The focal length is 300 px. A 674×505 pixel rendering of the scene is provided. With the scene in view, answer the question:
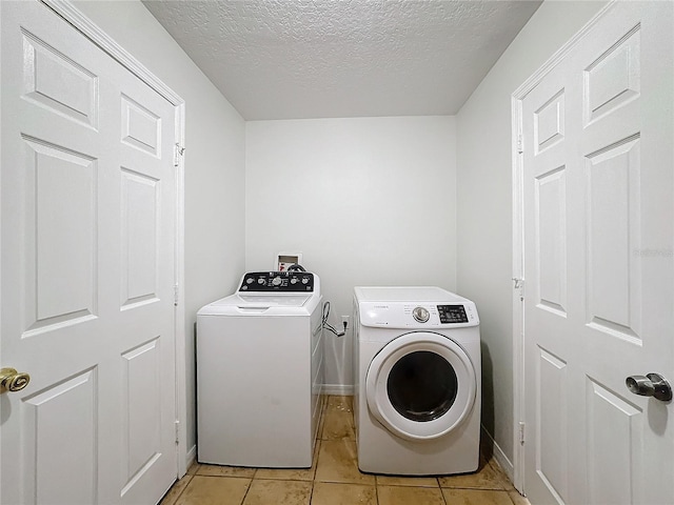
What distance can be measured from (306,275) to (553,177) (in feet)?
5.29

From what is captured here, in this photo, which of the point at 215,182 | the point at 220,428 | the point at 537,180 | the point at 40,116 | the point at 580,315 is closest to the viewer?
the point at 40,116

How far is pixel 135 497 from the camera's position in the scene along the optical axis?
1.30 meters

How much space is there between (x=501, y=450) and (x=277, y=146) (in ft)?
8.87

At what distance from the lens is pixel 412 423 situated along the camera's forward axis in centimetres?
162

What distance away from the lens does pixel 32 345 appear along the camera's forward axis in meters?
0.88

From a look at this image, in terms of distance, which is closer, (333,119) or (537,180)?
(537,180)

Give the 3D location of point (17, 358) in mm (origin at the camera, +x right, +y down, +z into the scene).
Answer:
(-900, 298, 844)

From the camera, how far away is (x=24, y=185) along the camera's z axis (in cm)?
87

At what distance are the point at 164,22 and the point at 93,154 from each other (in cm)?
87

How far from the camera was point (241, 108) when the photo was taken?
242cm

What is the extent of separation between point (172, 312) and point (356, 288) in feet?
4.05

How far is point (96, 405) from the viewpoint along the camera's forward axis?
1116 millimetres

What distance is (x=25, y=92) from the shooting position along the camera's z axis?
2.84ft

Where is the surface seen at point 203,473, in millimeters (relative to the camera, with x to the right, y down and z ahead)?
(-742, 1235, 1670)

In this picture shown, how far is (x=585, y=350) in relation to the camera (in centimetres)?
109

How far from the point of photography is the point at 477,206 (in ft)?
6.89

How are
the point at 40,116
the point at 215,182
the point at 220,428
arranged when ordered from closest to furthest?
1. the point at 40,116
2. the point at 220,428
3. the point at 215,182

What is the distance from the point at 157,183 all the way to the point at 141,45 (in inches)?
23.9

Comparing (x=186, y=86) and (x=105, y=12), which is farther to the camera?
(x=186, y=86)

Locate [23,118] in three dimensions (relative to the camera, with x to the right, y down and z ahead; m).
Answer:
(-0.89, -0.38, 0.85)

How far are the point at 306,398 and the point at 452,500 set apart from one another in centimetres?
88

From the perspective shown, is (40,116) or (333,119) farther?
(333,119)
